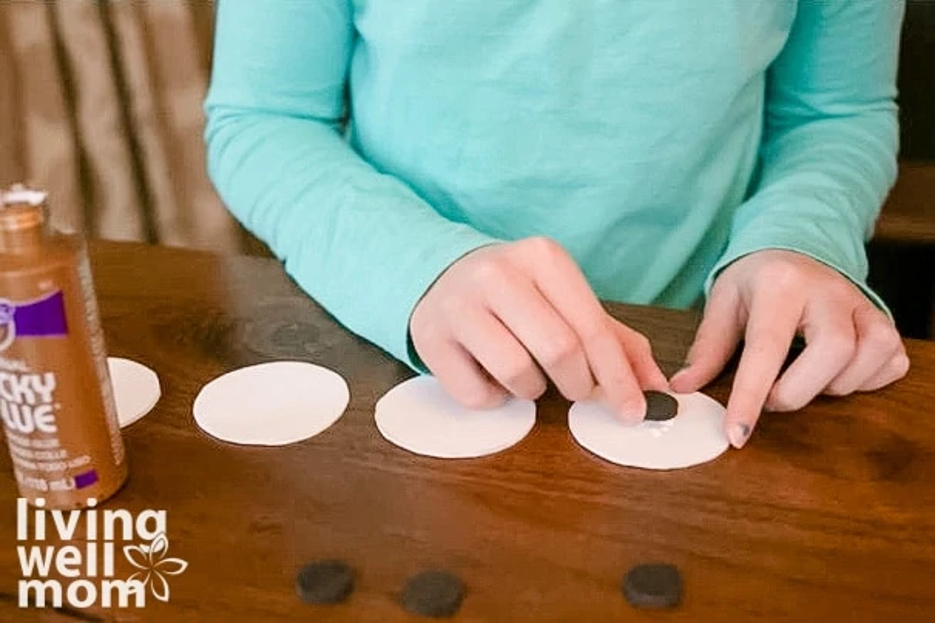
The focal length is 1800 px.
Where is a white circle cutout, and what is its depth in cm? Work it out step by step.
Position in the image: (653, 435)
Opposite edges: (571, 434), (725, 435)
Size in pixels = sqrt((725 - 571)**2 + (435 - 434)**2) = 154 px
Real size ~ 5.7 cm
Depth = focal length * real size / size in pixels = 1800 * 5.7 / 154 = 66.6 cm
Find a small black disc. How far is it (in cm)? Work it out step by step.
Position in the image: (432, 594)
Opposite edges: (400, 597), (463, 591)
Size in pixels = sqrt((463 - 400)**2 + (597 - 591)**2) = 63 px
Real size ~ 2.1 cm
Depth = focal length * real size / size in pixels = 1800 * 2.1 / 63 = 60.0 cm
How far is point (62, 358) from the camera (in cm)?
60.4
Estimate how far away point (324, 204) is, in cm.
76.3
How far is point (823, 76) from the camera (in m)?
0.874
